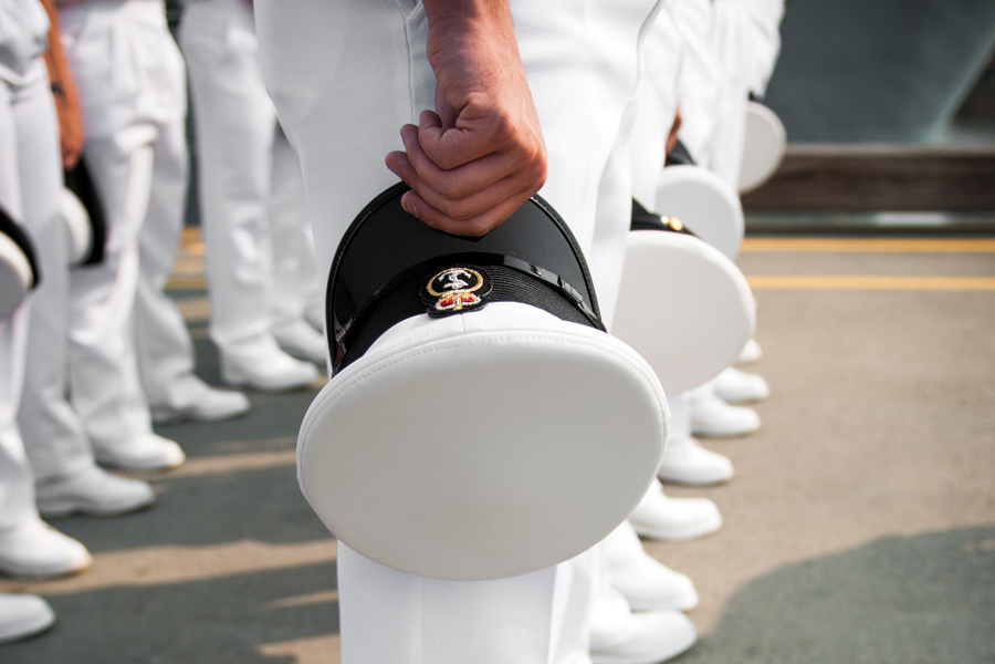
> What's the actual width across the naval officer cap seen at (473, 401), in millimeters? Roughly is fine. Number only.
246
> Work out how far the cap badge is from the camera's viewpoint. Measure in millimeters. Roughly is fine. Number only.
924
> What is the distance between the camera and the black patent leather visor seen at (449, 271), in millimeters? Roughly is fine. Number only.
940
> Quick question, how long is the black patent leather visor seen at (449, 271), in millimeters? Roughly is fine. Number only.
183
